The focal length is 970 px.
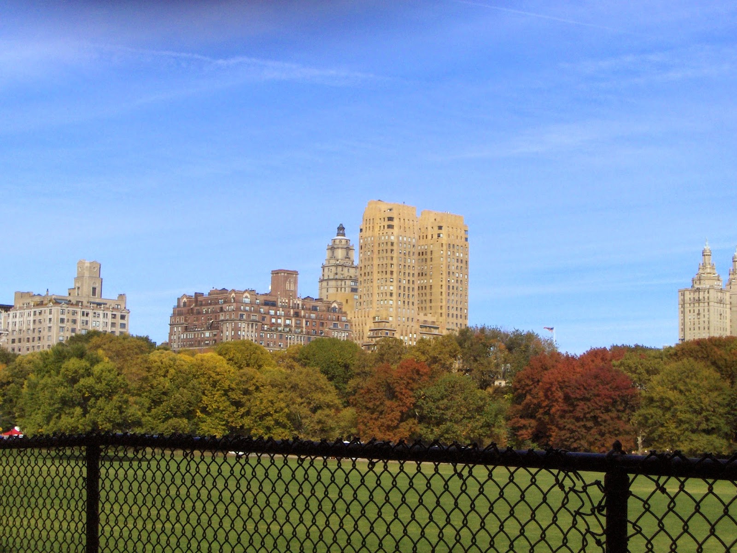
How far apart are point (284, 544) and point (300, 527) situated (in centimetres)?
859

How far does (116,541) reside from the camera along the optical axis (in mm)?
9406

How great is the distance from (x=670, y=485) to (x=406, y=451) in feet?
132

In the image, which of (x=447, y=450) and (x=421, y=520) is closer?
(x=447, y=450)

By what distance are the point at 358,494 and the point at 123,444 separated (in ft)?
141

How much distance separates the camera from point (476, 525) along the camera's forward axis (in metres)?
41.4

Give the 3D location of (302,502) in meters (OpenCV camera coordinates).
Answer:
(-3.33, 11.36, 48.94)

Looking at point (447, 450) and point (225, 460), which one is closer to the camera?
point (447, 450)

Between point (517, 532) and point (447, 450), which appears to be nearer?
point (447, 450)

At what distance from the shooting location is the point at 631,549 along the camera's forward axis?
1444 inches

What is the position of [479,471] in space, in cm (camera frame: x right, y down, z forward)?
(743, 1305, 6512)

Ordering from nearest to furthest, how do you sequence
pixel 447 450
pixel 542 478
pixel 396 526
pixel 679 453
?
pixel 679 453 < pixel 447 450 < pixel 396 526 < pixel 542 478

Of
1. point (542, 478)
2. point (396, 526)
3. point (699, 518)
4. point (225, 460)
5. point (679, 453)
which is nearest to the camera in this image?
point (679, 453)

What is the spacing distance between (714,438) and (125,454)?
78.2m

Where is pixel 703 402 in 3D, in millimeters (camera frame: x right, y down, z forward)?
(27576, 10367, 79938)

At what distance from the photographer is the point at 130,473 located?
45.3 m

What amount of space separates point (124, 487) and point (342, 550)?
88.5 feet

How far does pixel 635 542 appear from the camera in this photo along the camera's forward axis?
38938 mm

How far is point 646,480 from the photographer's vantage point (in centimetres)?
5759

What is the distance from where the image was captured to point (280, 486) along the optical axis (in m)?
47.2

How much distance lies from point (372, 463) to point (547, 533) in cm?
3927

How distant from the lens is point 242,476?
7.20 m

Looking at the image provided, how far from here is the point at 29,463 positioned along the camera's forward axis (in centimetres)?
912
